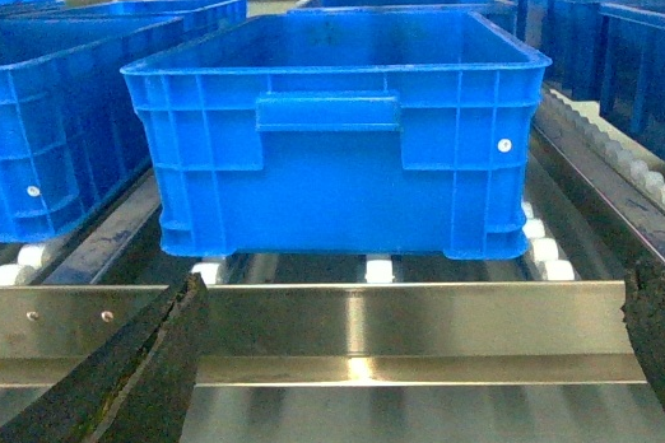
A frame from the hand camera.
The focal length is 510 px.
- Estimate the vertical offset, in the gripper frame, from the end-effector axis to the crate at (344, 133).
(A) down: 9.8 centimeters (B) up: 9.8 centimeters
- A
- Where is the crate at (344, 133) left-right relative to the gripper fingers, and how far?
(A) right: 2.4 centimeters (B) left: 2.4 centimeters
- B
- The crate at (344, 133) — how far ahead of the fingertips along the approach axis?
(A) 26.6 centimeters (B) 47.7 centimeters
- A
